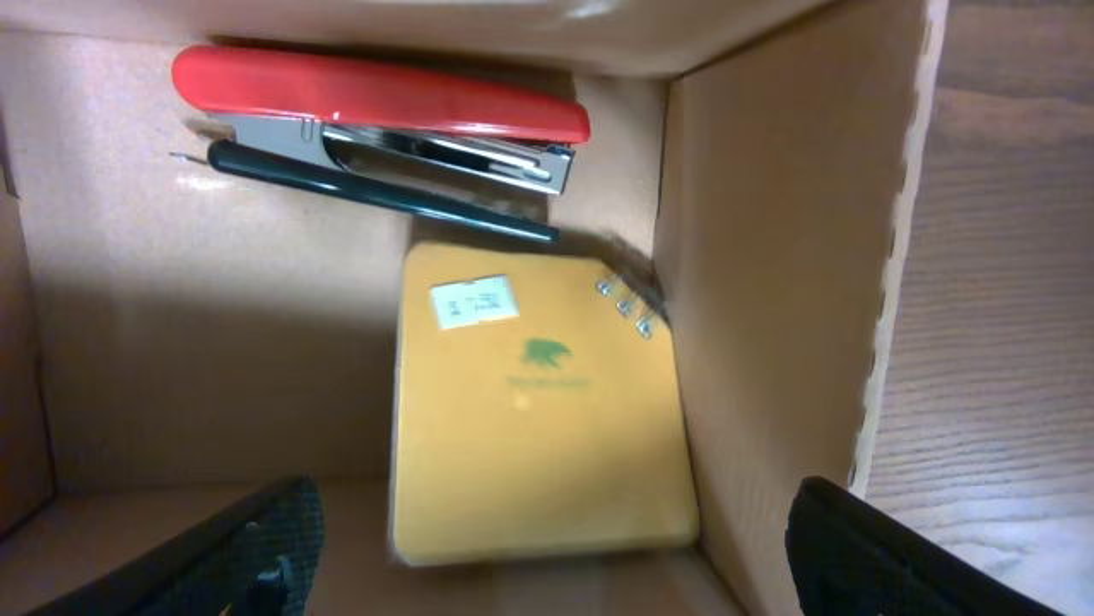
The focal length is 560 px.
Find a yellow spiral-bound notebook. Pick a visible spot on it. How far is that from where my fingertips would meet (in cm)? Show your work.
Where the fingertips would meet: pixel (545, 505), depth ≈ 9.5 cm
Yellow spiral-bound notebook: pixel (541, 471), depth ≈ 14.0 cm
Forward = object depth - fingertip depth = 14.0 - 9.5 = 4.5 cm
Right of the fingertips ≈ -0.2 cm
Down from the fingertips ≈ 0.7 cm
Distance = √(forward² + right² + down²) = √(4.5² + (-0.2)² + 0.7²) = 4.6 cm
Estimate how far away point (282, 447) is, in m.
0.175
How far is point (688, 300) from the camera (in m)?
0.157
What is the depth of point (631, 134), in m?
0.174
